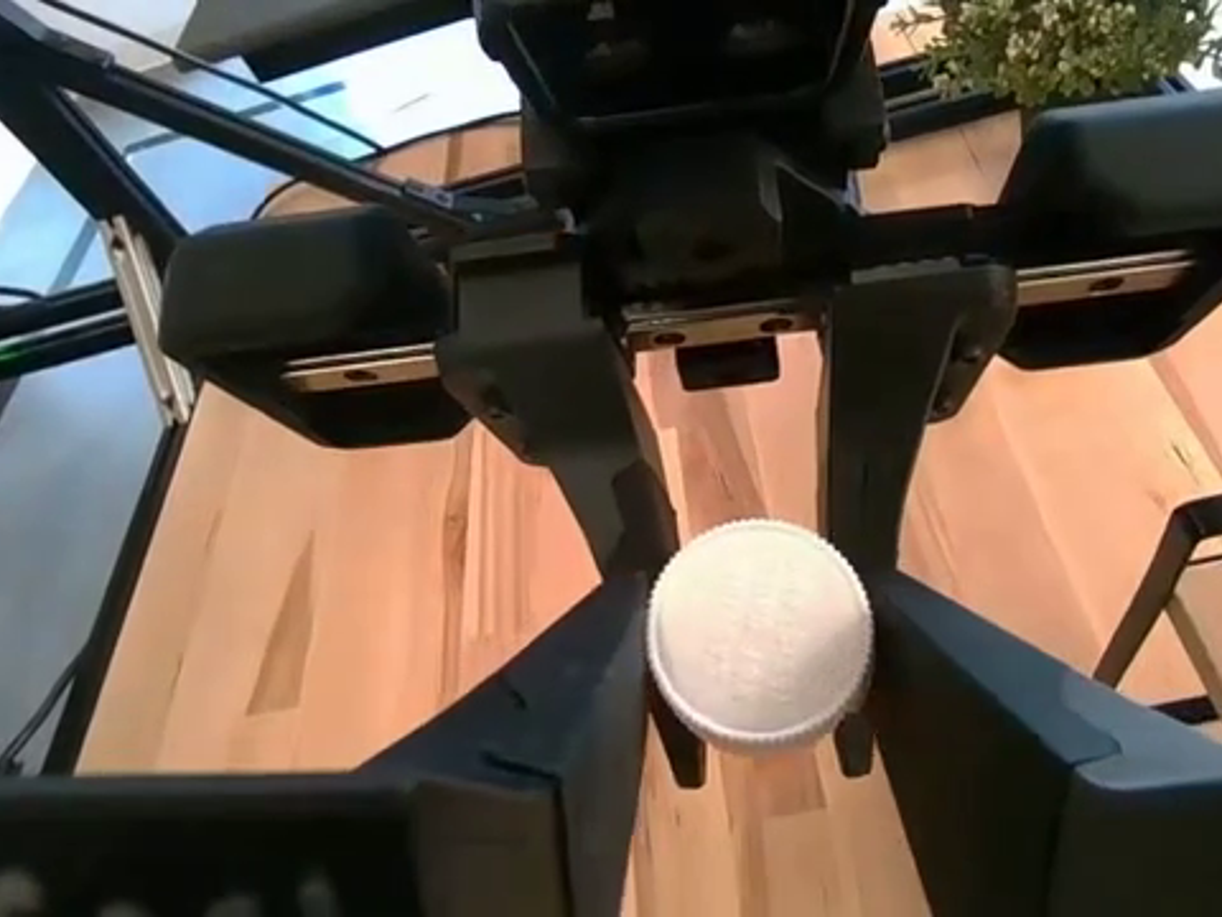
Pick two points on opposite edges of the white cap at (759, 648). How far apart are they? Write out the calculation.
Physical size ≈ 2.7 cm
Endpoints: (759, 520), (759, 750)
Size in the image = 750 - 520 = 230 px
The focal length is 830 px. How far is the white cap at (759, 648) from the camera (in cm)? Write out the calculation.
Distance = focal length × physical size / size in the image = 830 × 2.7 / 230 = 9.7 cm
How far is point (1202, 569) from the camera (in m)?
0.233
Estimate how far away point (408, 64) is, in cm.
85.2
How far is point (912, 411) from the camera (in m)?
0.154
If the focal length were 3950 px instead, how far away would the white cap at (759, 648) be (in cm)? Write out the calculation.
Distance = focal length × physical size / size in the image = 3950 × 2.7 / 230 = 46.4 cm
